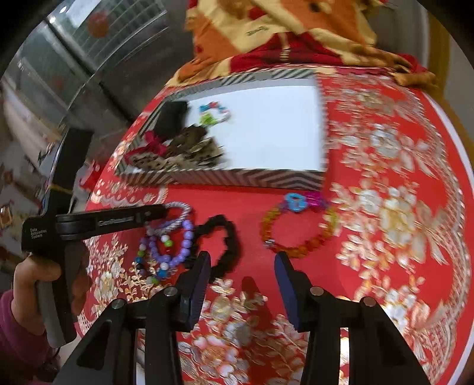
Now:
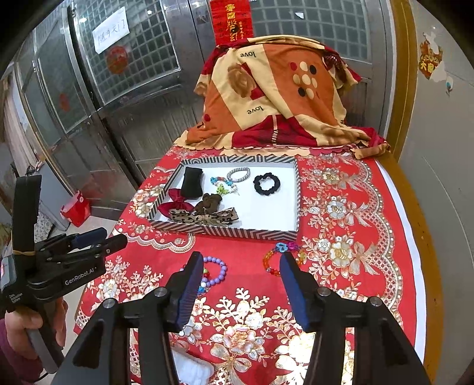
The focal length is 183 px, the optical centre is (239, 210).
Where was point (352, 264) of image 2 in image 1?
[415, 243]
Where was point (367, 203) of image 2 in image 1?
[425, 141]
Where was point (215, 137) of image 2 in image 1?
[210, 67]
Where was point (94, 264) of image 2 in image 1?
moved
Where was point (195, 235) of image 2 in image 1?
[168, 187]
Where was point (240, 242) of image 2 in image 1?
[226, 194]
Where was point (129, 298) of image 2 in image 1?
[100, 277]
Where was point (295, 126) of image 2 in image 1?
[311, 43]
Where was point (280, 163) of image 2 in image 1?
[293, 79]
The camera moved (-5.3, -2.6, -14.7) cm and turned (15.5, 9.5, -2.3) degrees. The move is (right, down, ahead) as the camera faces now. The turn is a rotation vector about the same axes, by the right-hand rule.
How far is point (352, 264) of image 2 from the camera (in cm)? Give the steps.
In image 1: (415, 243)
Lens distortion: too large to triangulate
Estimated depth ≈ 27.6 cm
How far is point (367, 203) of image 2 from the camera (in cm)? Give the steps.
In image 1: (425, 141)
Lens distortion: too large to triangulate
Estimated depth ≈ 35.4 cm
